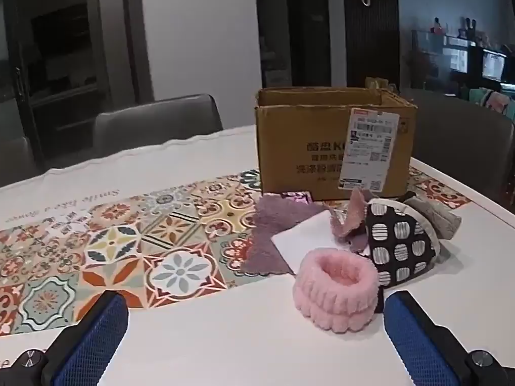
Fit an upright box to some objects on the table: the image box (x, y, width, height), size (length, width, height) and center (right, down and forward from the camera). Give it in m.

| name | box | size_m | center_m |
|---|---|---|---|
| pink fluffy wristband | [293, 249, 86, 83] | [0.071, 0.061, 0.051] | [0.071, 0.094, 0.270] |

